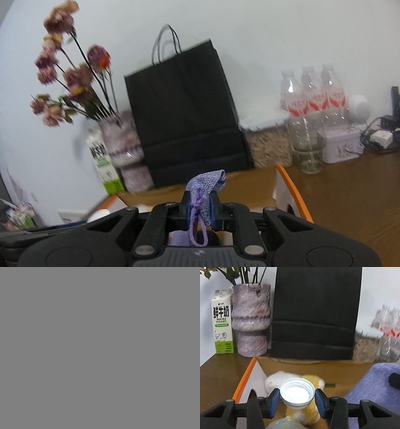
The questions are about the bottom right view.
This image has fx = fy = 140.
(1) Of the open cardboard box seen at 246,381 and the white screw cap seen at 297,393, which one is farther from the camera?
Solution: The open cardboard box is the more distant one.
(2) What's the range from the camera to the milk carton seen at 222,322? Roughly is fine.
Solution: Close to 43 centimetres.
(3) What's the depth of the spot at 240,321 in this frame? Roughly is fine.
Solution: It's 40 centimetres away.
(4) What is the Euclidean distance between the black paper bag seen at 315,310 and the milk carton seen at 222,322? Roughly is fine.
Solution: Close to 31 centimetres.
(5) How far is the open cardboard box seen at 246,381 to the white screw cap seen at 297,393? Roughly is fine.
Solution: Approximately 12 centimetres.
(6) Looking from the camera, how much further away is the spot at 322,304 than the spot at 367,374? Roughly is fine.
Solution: 19 centimetres behind.
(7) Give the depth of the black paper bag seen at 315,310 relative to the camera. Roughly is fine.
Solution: That's 40 centimetres.
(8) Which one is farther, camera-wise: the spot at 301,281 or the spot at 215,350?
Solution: The spot at 215,350.
